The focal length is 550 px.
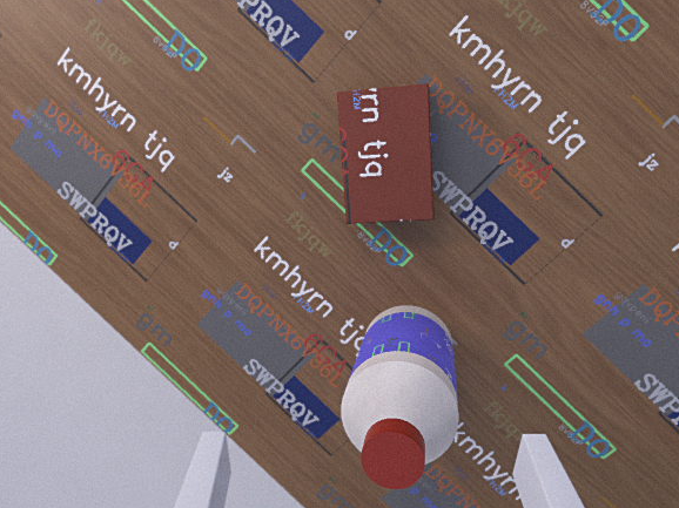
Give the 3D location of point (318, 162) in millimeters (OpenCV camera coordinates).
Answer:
(-14, -63, 377)

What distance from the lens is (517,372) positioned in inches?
15.14

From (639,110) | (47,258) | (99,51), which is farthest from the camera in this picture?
(47,258)

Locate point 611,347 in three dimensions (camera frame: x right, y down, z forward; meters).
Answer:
(0.181, 0.063, 0.370)

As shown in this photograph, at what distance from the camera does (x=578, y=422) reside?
385 mm

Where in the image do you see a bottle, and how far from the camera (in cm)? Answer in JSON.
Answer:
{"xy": [402, 395], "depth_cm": 27.9}

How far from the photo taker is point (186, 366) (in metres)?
0.429

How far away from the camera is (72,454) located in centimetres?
125.7

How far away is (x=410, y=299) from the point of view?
15.21 inches

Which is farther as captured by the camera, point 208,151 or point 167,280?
point 167,280

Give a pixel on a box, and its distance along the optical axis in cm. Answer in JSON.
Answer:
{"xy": [387, 154], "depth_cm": 34.0}

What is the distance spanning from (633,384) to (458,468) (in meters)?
0.135

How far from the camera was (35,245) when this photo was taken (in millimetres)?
428

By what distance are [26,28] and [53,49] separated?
0.081ft

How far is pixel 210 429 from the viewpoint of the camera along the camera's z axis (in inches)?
46.41

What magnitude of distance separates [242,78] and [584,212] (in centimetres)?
24.2

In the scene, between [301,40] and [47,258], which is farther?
[47,258]

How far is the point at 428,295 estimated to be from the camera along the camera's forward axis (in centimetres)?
38.3
